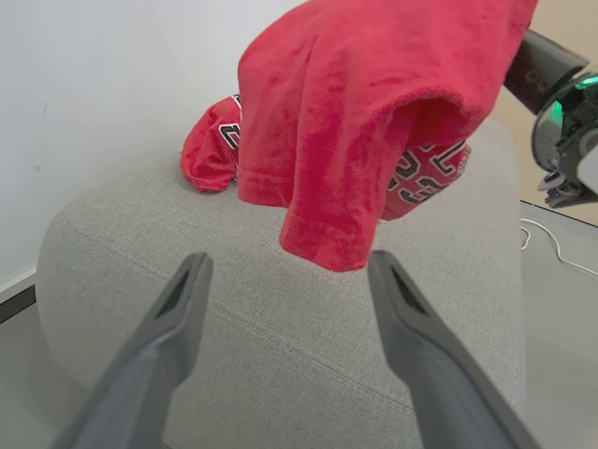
From where the picture was taken, the point at <221, 53> is about 938 millimetres away.
The image puts the point at <100, 147> at a depth of 721 millimetres.
In camera coordinates, the point at <115, 443> has a depth of 60 millimetres.
When the point at <54, 17> and the point at <266, 274> are compared by distance to the camera, the closer is the point at <266, 274>.
The camera is separated from the point at <67, 318> by 430 millimetres.
